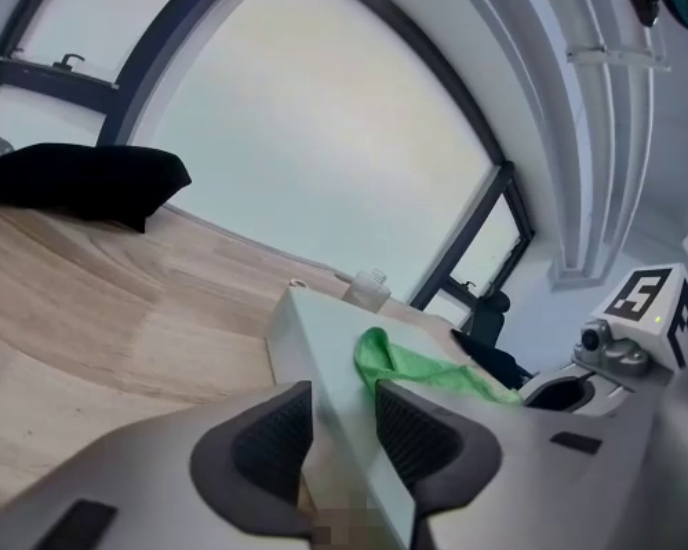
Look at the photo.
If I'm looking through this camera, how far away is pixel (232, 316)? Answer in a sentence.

I'd say 191 mm.

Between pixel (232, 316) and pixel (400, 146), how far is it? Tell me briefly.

Looks like 954 mm.

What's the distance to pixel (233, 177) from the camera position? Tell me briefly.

Close to 668 mm.

